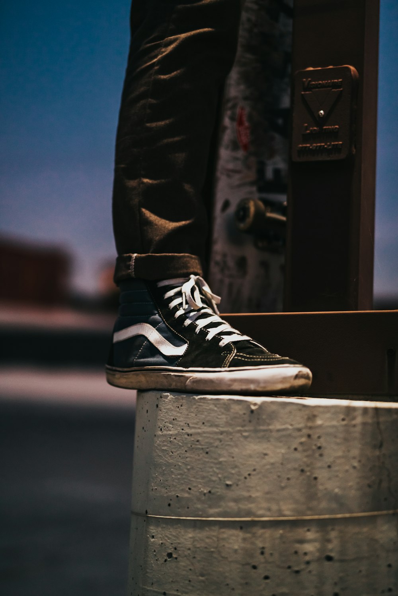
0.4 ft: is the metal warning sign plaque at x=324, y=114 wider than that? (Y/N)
N
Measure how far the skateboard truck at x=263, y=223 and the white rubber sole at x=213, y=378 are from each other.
1.8 ft
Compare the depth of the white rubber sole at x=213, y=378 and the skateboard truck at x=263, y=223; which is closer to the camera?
the white rubber sole
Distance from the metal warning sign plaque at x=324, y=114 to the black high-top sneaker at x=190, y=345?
1.4 ft
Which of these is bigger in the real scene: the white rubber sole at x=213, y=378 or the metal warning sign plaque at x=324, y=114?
the white rubber sole
